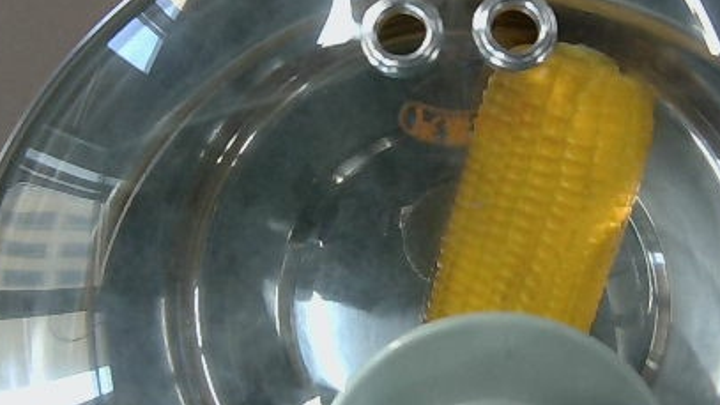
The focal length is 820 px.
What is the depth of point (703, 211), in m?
0.269
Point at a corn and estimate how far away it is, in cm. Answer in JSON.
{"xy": [565, 126], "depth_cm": 22.0}
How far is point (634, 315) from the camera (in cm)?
28.3
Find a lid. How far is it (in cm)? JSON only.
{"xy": [216, 206], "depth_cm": 24.8}
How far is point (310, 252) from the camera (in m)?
0.274
